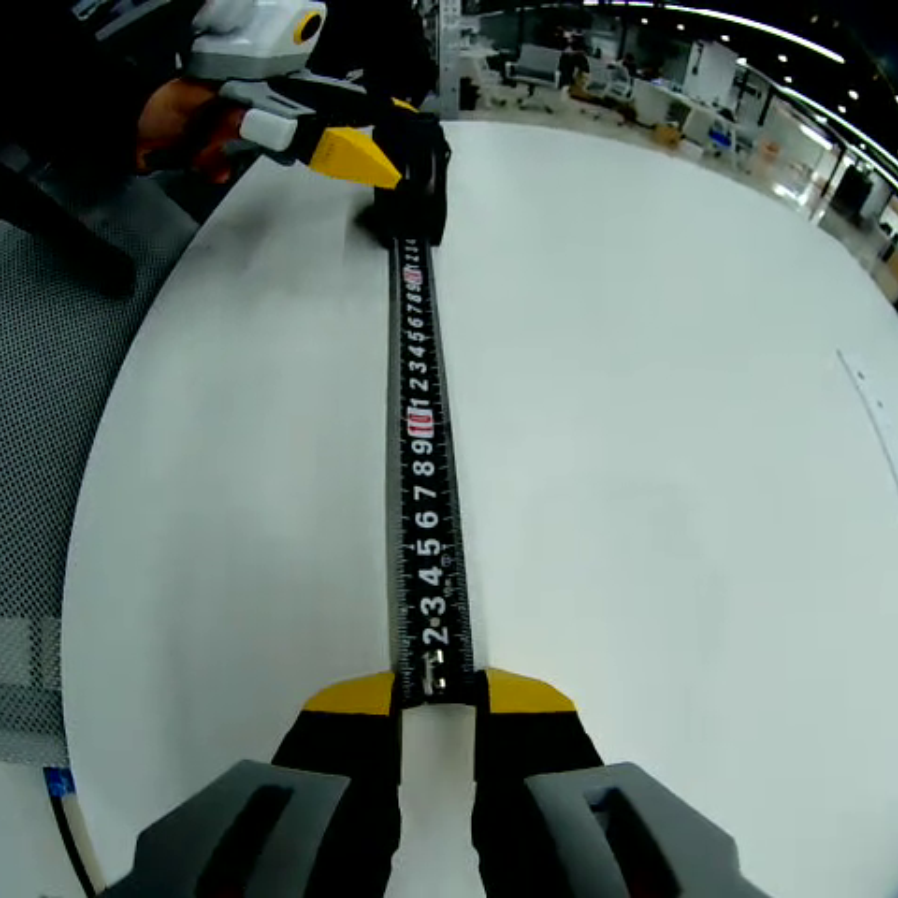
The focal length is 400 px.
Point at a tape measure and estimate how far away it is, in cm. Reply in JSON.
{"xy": [429, 603], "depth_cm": 11.6}
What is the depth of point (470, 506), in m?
0.153
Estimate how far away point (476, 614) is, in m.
0.137
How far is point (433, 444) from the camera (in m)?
0.148
